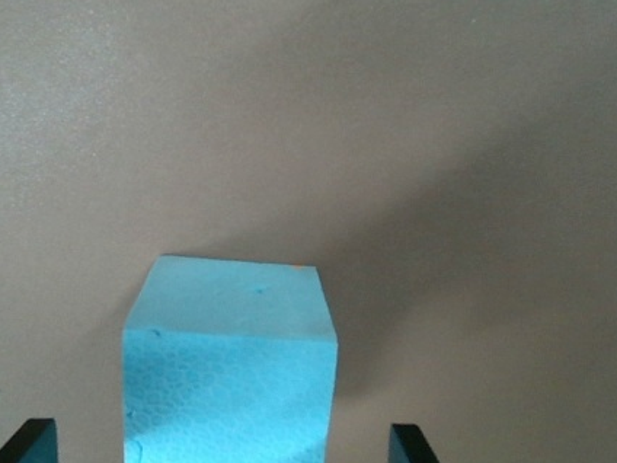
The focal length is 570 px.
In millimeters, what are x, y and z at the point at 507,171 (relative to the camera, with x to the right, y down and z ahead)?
(70, -21, 206)

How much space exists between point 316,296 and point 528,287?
88 millimetres

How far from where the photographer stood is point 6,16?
6.93 inches

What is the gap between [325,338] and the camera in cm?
15.5

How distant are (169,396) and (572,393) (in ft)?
0.546

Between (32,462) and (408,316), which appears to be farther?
(408,316)

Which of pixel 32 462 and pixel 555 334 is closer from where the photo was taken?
pixel 32 462

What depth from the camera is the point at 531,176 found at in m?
0.208

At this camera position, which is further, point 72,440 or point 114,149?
point 72,440

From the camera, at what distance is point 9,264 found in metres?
0.198

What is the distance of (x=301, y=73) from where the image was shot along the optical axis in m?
0.190

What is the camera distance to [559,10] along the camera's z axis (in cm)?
19.3

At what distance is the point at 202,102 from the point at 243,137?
1.8 cm

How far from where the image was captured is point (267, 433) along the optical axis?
158 millimetres

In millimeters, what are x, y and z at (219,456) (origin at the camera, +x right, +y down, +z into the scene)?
(-26, 64, 159)

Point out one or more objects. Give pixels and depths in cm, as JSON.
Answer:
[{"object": "light blue block", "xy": [230, 385], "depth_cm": 15.3}]

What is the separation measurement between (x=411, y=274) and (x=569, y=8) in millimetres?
104

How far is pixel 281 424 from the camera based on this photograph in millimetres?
158
